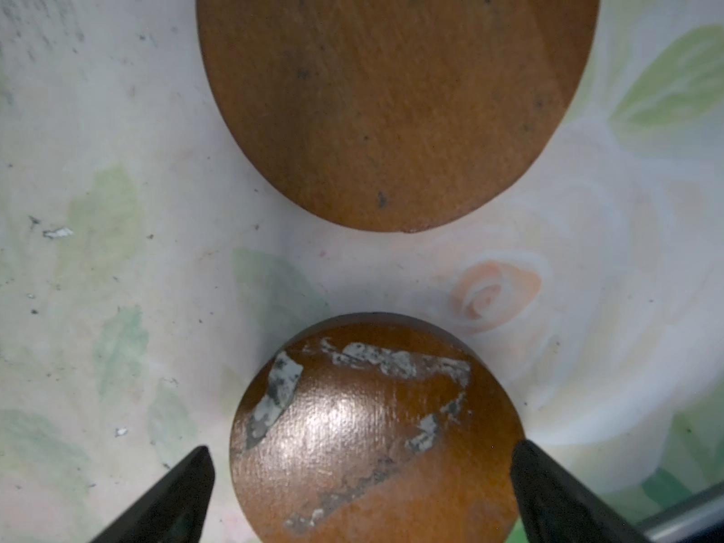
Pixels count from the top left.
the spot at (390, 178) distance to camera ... 3.7 inches
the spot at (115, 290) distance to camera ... 4.5 inches
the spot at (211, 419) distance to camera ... 4.8 inches
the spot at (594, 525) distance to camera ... 2.4 inches
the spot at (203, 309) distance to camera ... 4.5 inches
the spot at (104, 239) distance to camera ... 4.4 inches
